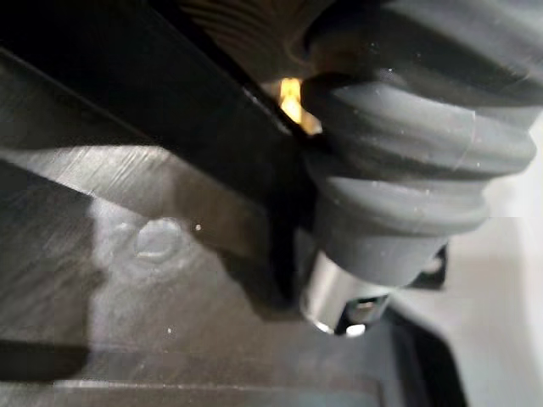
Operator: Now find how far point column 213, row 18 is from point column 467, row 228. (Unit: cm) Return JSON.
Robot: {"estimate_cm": 8.6}
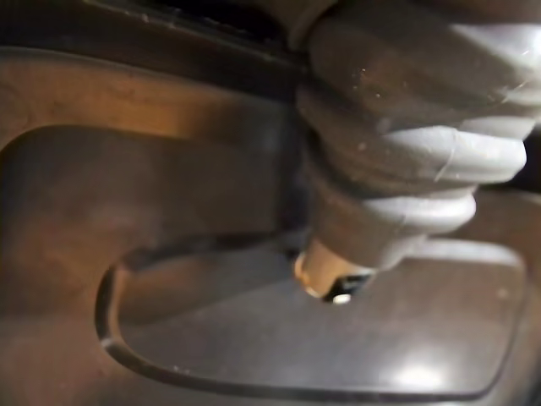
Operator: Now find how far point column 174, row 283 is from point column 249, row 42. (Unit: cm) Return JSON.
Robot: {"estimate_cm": 10.8}
